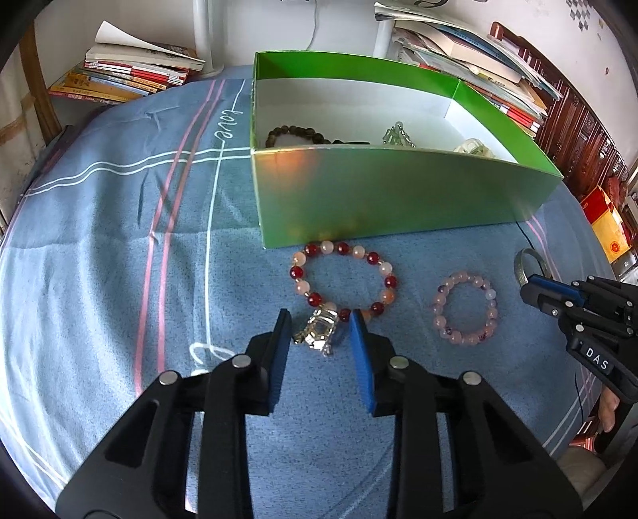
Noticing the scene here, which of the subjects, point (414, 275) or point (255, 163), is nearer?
point (255, 163)

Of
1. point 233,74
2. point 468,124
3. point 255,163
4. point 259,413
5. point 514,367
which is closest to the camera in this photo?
point 259,413

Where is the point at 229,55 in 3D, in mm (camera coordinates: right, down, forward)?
(-187, -414, 364)

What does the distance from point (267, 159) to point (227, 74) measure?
1.381 feet

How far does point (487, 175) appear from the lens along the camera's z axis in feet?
0.400

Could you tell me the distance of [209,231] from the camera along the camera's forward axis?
15.3 centimetres

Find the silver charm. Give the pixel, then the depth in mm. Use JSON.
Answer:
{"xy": [318, 329], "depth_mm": 120}

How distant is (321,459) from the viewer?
0.090m

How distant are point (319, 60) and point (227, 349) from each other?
28.0 centimetres

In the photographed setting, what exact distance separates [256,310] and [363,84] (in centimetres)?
27.3

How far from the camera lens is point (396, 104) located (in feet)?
0.880

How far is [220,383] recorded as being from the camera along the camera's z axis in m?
0.064

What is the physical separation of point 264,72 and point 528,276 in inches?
13.00

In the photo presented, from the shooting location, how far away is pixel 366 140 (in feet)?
0.737

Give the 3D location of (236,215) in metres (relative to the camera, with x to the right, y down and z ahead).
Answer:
(-0.057, -0.027, 0.163)

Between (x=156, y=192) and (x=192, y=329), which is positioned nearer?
(x=192, y=329)

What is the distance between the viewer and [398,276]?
150 millimetres

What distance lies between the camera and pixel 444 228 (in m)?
0.175
